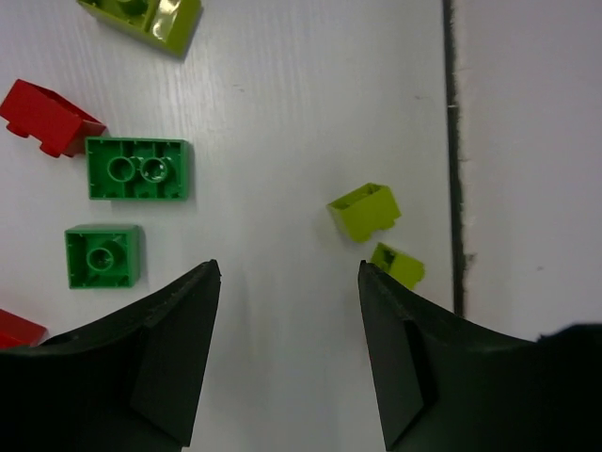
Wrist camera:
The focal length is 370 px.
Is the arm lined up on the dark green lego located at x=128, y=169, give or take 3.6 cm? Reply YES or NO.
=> NO
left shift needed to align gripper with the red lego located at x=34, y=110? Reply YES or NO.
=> YES
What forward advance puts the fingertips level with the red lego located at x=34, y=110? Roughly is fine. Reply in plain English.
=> In the pointing direction, the distance still to close between the jaws and the red lego located at x=34, y=110 is 7 cm.
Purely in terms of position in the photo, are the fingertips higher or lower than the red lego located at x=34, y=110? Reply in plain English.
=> The fingertips are lower in the photo.
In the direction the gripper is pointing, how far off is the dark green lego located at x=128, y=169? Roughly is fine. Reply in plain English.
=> The axial distance from the jaws to the dark green lego located at x=128, y=169 is 7 cm.
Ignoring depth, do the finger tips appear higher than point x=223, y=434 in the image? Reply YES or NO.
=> YES.
